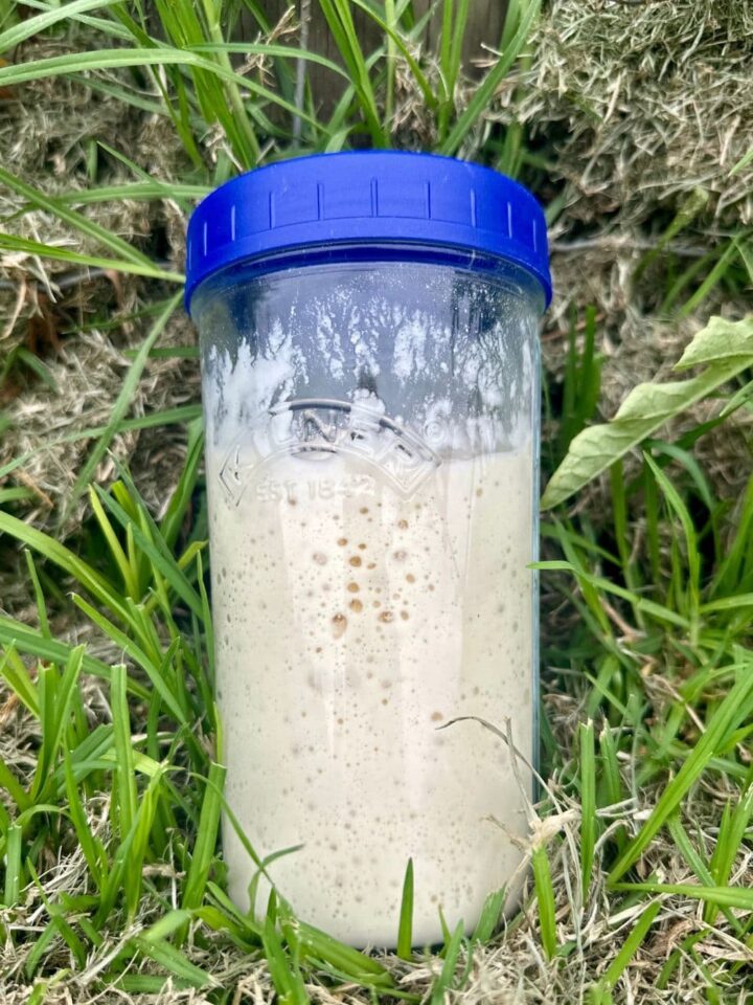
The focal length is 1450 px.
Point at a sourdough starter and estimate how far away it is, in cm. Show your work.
Location: (374, 685)
Opposite edges: (370, 471), (383, 944)
Span in the image = √((383 - 370)² + (944 - 471)²) = 473 px
True span ≈ 12.1 cm
Distance from the camera = focal length · true span / span in the image = 1450 · 12.1 / 473 = 37.1 cm
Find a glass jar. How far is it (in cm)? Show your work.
Location: (375, 529)
Opposite edges: (369, 152), (382, 943)
Span in the image = √((382 - 369)² + (943 - 152)²) = 791 px
True span ≈ 20.3 cm
Distance from the camera = focal length · true span / span in the image = 1450 · 20.3 / 791 = 37.2 cm
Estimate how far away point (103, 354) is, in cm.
46.0
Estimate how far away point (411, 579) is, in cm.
36.9
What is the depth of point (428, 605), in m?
0.370
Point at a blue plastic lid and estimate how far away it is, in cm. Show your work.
Location: (367, 210)
Opposite edges: (191, 217), (540, 207)
Span in the image = √((540 - 191)² + (217 - 207)²) = 349 px
True span ≈ 8.8 cm
Distance from the camera = focal length · true span / span in the image = 1450 · 8.8 / 349 = 36.6 cm
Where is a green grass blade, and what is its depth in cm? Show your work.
Location: (587, 806)
Opposite edges: (585, 900), (589, 722)
Span in the image = √((589 - 585)² + (900 - 722)²) = 178 px
True span ≈ 4.5 cm
Distance from the camera = focal length · true span / span in the image = 1450 · 4.5 / 178 = 36.7 cm
